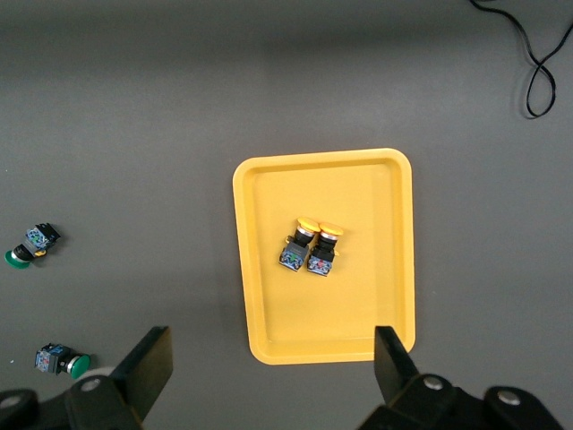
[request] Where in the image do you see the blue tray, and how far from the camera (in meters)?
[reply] Can't see any blue tray.
